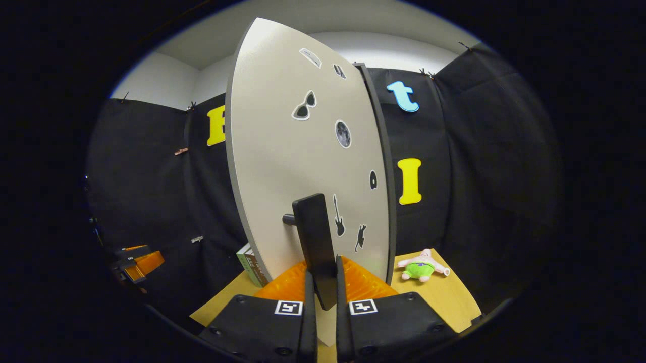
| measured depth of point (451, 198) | 0.860 meters |
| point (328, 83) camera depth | 0.211 meters |
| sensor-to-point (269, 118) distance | 0.131 meters |
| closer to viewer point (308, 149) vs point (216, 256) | point (308, 149) |
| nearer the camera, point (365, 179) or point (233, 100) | point (233, 100) |
